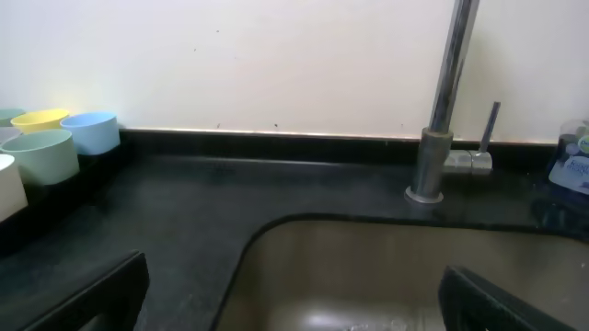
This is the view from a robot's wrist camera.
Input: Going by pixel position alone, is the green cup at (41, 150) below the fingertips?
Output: No.
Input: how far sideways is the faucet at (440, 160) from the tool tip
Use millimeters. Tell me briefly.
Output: Close to 176 mm right.
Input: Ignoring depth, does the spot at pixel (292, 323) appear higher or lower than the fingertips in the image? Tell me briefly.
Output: In the image, the spot at pixel (292, 323) appears lower than the fingertips.
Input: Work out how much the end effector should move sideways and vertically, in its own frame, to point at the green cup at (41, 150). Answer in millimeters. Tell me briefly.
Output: Go 319 mm left and 81 mm down.
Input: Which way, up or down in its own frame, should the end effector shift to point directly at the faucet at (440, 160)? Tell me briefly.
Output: It's down.
